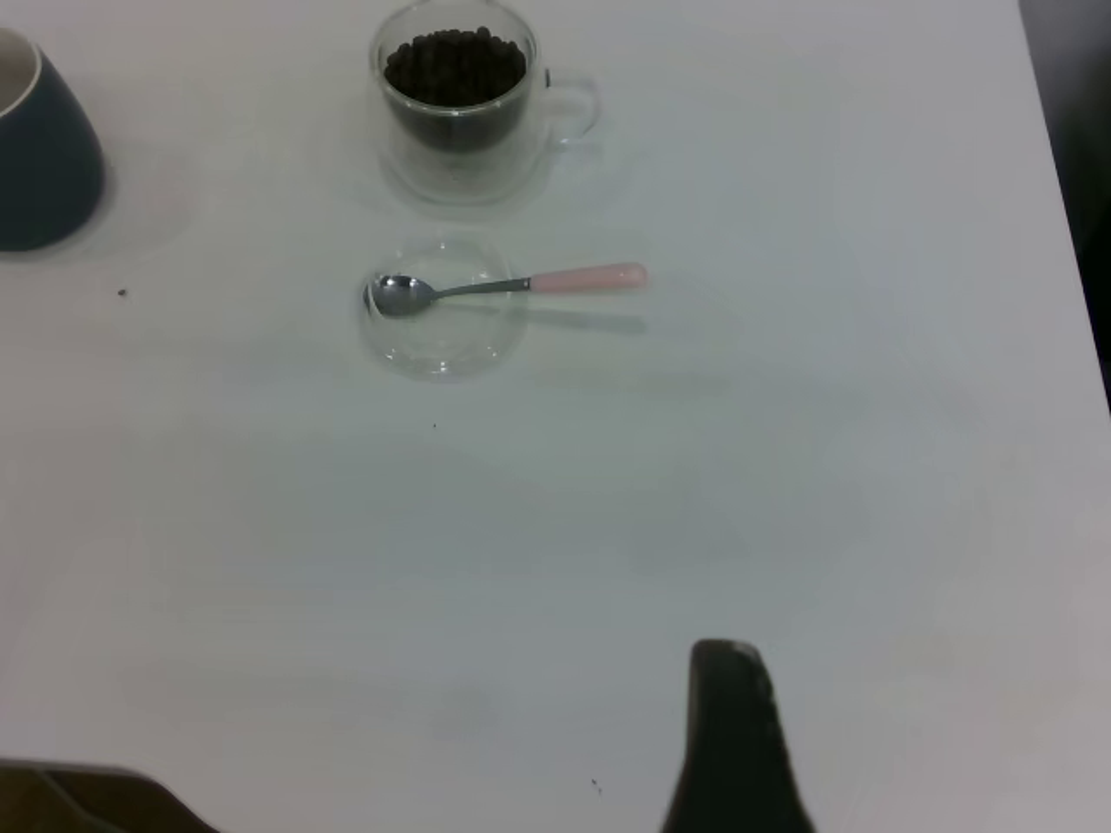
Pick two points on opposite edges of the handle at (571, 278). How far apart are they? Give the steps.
Actual size ≈ 6.1 cm
Edge pixels: (530, 281), (646, 275)
Apparent size = √((646 - 530)² + (281 - 275)²) = 116 px
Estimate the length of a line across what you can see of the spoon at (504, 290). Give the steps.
Actual size ≈ 14.6 cm
Edge pixels: (370, 296), (644, 284)
Apparent size = √((644 - 370)² + (296 - 284)²) = 274 px
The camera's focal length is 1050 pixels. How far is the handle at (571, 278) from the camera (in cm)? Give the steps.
Distance = focal length × actual size / apparent size = 1050 × 6.1 / 116 = 55.2 cm
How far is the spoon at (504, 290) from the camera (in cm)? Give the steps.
Distance = focal length × actual size / apparent size = 1050 × 14.6 / 274 = 55.9 cm
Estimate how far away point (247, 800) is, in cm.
43.7
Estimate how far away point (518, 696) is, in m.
0.46
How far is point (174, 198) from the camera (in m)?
0.59
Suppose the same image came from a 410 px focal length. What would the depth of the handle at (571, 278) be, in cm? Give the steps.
Distance = focal length × actual size / apparent size = 410 × 6.1 / 116 = 21.6 cm
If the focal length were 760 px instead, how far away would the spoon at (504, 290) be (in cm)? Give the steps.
Distance = focal length × actual size / apparent size = 760 × 14.6 / 274 = 40.5 cm
